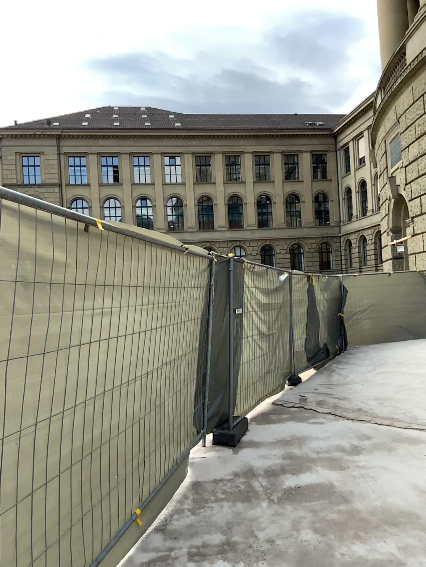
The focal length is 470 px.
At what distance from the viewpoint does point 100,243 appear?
8.15 ft

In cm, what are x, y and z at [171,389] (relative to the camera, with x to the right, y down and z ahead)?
(-35, 88, 385)

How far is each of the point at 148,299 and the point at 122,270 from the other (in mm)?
506

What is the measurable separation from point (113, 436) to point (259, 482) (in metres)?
1.62

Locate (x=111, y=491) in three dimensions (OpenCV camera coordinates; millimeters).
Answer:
(-597, 1219, 2748)

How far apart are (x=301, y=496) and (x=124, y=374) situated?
1.76 metres

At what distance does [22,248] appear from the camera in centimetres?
192

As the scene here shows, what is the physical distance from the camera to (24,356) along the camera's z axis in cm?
191

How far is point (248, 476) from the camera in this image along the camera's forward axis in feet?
13.1

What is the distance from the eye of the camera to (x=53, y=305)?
2.10 m

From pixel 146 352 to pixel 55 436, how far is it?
113 cm

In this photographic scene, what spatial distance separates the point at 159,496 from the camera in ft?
11.6

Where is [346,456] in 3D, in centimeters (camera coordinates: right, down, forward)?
(124, 163, 443)

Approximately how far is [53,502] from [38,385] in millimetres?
579

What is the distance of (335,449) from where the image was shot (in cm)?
462

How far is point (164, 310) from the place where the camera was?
3.57 meters

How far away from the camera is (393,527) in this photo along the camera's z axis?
10.1ft
